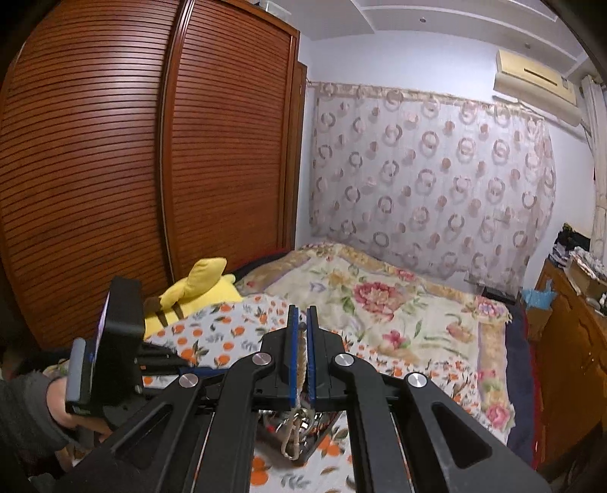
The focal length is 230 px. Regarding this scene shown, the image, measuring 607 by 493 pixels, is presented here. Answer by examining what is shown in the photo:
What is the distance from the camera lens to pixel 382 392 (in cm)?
6.0

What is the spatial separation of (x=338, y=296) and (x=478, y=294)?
4.995 ft

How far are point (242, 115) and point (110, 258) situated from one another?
0.816 meters

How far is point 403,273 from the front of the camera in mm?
1302

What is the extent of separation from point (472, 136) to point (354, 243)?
1.502 metres

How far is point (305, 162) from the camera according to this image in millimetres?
2194

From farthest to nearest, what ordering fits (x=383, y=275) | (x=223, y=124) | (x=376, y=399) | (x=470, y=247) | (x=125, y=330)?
1. (x=470, y=247)
2. (x=383, y=275)
3. (x=223, y=124)
4. (x=125, y=330)
5. (x=376, y=399)

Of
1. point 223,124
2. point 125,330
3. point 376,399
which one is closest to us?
point 376,399

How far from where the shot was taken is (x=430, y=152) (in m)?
1.569

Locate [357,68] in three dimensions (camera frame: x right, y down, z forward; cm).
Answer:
(51.1, -175.2, 161.8)

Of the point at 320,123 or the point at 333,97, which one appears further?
the point at 320,123

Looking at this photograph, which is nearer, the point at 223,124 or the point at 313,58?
the point at 223,124

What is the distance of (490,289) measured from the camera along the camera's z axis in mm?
1517

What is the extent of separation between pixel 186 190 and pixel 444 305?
1.313 metres

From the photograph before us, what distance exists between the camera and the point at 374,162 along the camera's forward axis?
73.44 inches

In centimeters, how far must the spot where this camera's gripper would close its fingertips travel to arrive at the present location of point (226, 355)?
32.7

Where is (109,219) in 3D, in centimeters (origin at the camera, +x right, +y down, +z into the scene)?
(-66.5, -12.8, 59.7)

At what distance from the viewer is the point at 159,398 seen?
0.052 metres

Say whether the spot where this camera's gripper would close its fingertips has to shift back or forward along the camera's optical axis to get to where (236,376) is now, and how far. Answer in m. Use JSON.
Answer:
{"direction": "back", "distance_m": 0.061}

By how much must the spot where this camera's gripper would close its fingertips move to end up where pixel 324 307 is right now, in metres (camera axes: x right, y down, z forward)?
(0.093, 0.187, 0.869)

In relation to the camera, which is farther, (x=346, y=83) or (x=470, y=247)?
(x=346, y=83)

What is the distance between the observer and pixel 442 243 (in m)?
1.749

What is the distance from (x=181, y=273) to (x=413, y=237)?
5.897 feet

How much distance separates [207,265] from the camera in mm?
633

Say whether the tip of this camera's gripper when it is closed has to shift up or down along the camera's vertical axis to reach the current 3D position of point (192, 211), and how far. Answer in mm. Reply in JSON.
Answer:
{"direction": "up", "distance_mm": 216}

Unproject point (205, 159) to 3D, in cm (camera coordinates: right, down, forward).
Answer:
(-39.2, -39.1, 83.4)

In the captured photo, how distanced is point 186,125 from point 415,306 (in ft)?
4.179
